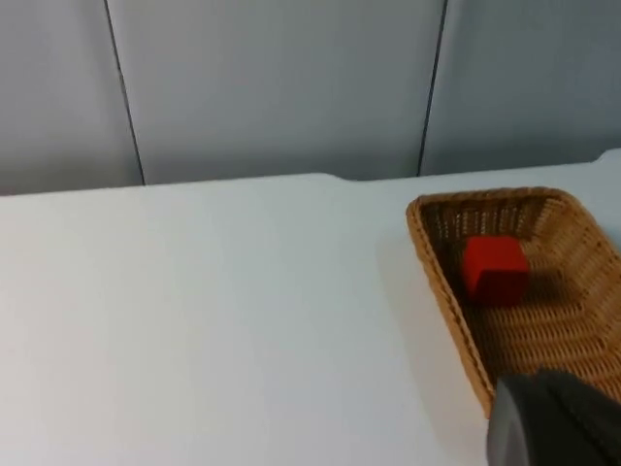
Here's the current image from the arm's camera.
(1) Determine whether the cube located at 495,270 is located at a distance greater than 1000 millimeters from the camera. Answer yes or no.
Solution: No.
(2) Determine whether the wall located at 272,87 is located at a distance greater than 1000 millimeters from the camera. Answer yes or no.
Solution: No.
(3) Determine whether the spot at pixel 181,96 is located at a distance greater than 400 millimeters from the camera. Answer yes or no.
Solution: Yes.
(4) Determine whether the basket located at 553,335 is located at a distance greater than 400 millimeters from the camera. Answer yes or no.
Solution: Yes.
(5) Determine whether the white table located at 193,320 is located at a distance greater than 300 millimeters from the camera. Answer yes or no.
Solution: Yes.
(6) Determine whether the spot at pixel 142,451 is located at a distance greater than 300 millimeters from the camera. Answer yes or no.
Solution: Yes.
